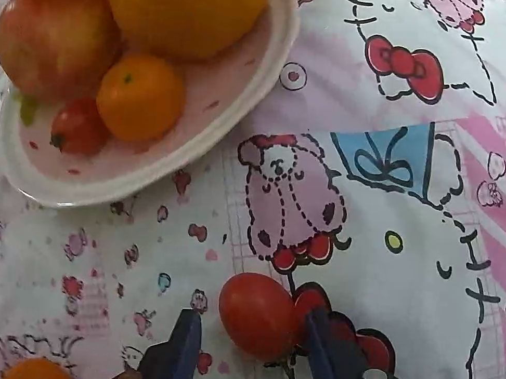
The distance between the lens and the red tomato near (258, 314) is 12 cm.
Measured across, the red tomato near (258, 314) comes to 3 cm.
